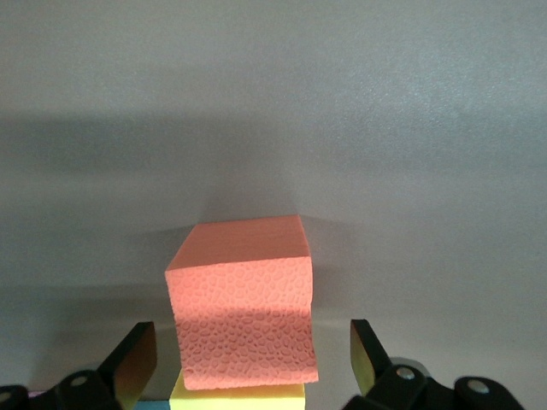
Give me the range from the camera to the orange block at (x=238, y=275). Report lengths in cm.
13.1
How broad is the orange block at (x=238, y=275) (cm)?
5.5
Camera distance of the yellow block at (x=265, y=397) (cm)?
14.6
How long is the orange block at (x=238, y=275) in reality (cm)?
8.0
